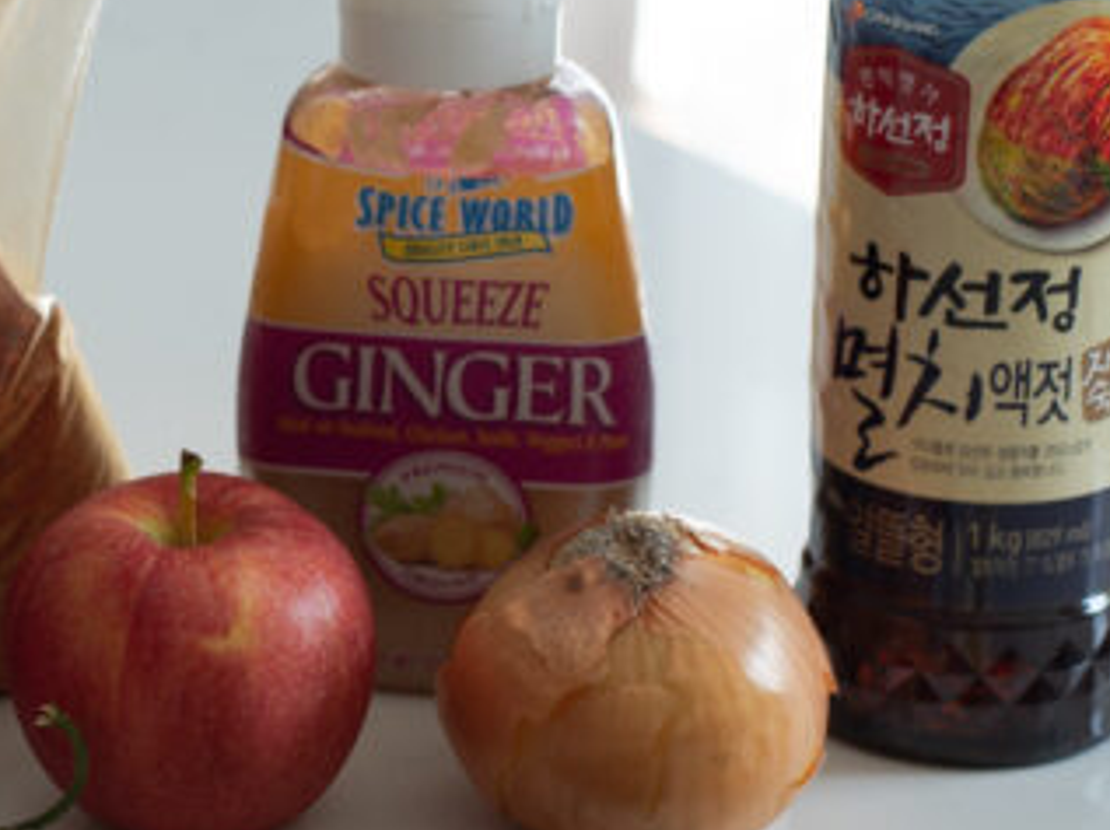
how far the yellow onion seen at x=639, y=691 from the fish sauce bottle seen at x=992, y=155
Report lengths in centimetres. Round it. Spell it out.
Thirteen centimetres

how far the point at x=281, y=632 from the squeeze ginger bottle seen at x=449, y=288
Report lengths in centimetres. Round it. Spell it out.
Ten centimetres

how far the point at x=519, y=621 from the point at x=842, y=397
Report lengths in centimetres. Round it. Spell it out.
Nine centimetres

Estimate the distance between the camera and the fish sauce bottle seen at x=992, y=155. Report lengths in centimetres. Round it. Spell it out.
Ninety-one centimetres

The squeeze ginger bottle seen at x=449, y=288 is how far from the camera, in centimetres? Round it. Spell it out.
Ninety-seven centimetres

How far is the yellow onion seen at x=639, y=691 from me, looking through this camera, in centimetres? Round it. Spell it out.
Ninety-one centimetres

is the camera less than 40 centimetres away from the point at x=320, y=709
No

In this picture, how far from the camera is the point at x=519, y=621, in centimetres? Round it. Spell it out.
Ninety-two centimetres

